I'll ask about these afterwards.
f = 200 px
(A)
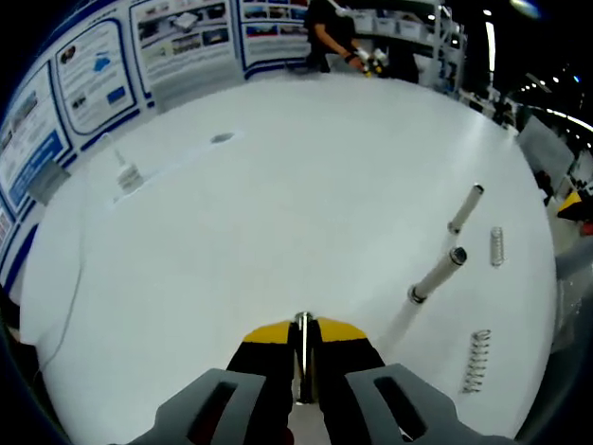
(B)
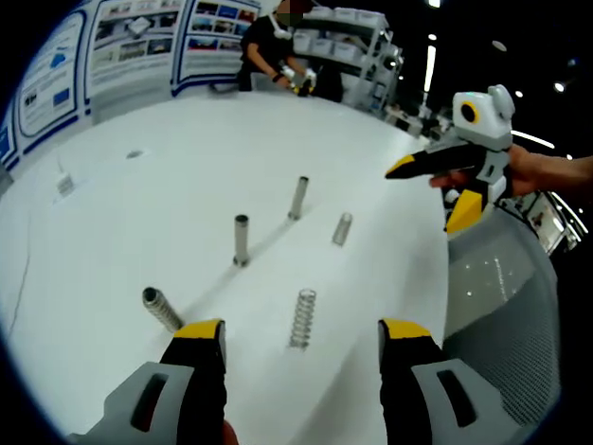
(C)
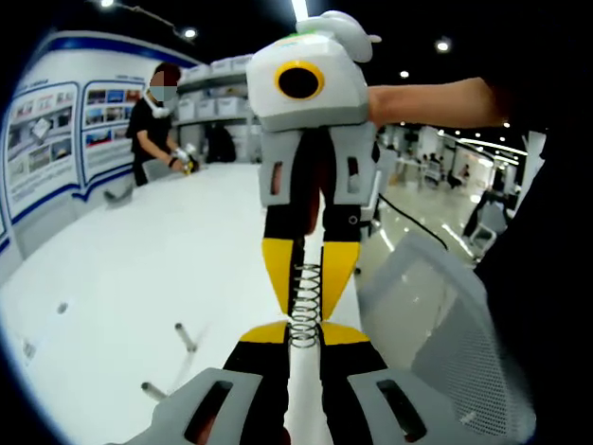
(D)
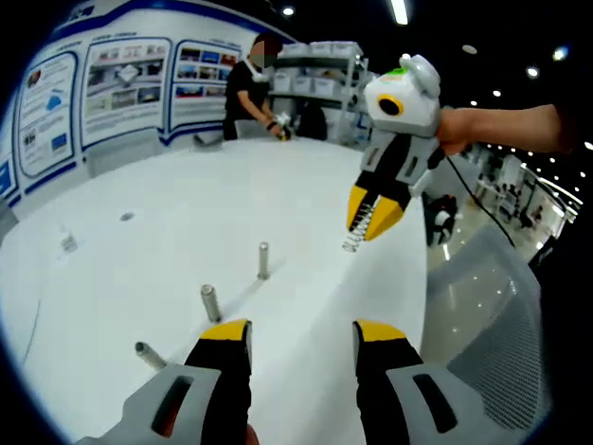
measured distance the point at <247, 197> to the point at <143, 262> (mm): 301
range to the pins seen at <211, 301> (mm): 179
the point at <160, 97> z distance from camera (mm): 1410
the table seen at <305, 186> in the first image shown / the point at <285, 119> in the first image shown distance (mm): 216
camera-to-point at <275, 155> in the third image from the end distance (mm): 383
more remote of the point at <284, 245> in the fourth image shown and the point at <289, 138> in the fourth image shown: point at <289, 138> in the fourth image shown
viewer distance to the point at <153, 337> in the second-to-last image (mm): 212
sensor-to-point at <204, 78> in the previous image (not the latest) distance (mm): 1738
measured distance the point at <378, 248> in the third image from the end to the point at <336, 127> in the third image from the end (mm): 612
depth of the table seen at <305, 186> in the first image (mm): 212
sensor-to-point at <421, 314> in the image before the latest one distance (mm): 219
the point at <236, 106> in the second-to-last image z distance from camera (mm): 2043
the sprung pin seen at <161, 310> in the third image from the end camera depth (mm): 97
